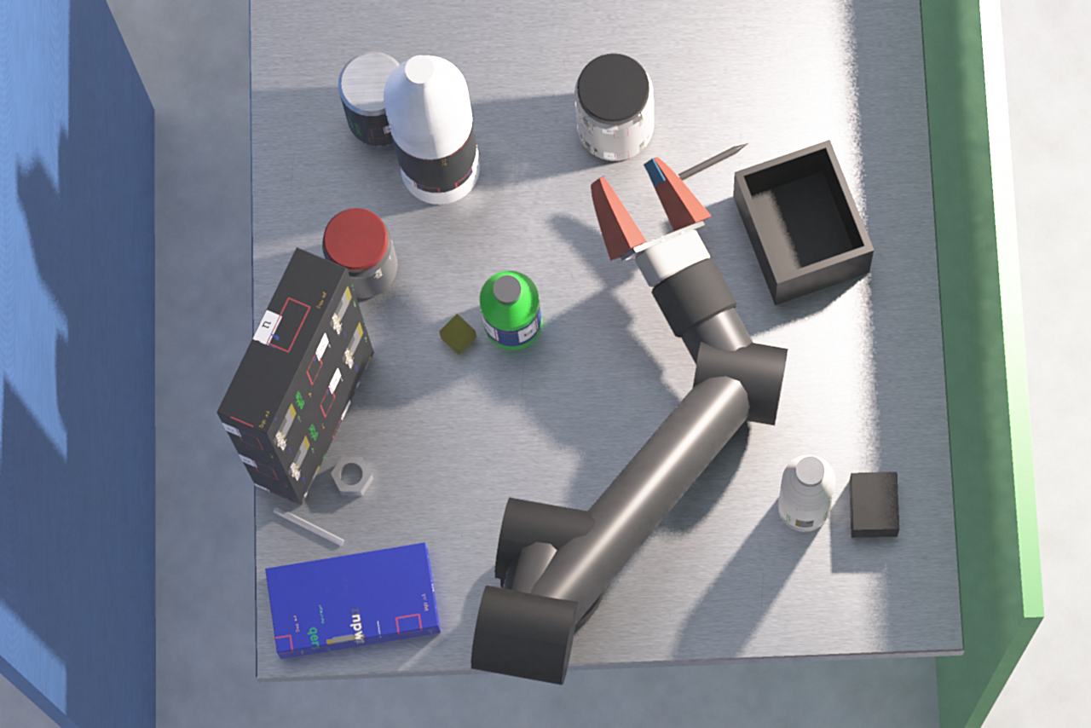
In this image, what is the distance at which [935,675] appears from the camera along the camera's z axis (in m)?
4.338

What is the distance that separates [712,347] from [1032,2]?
1.269m

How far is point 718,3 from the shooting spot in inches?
147.18

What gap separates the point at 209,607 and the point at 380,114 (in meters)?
1.022

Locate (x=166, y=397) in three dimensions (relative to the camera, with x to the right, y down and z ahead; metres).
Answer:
(-0.509, 0.045, 4.474)

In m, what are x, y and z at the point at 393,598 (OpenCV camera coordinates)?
(-0.161, 0.248, 3.534)

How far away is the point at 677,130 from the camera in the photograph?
12.141 feet

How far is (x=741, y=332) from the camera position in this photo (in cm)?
352.2

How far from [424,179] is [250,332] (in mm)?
937

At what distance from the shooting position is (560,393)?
3.626 metres

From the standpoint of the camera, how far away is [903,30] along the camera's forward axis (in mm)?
3722

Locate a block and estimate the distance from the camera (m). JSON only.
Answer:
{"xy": [458, 334], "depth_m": 3.619}

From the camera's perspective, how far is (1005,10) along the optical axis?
15.011ft

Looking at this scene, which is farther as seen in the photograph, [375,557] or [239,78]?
[239,78]

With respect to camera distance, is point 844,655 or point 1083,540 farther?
point 1083,540

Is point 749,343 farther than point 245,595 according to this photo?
No

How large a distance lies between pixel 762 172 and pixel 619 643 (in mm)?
531

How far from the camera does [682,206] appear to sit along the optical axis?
3.580 metres

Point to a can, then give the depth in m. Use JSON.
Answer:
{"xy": [366, 96], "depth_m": 3.607}
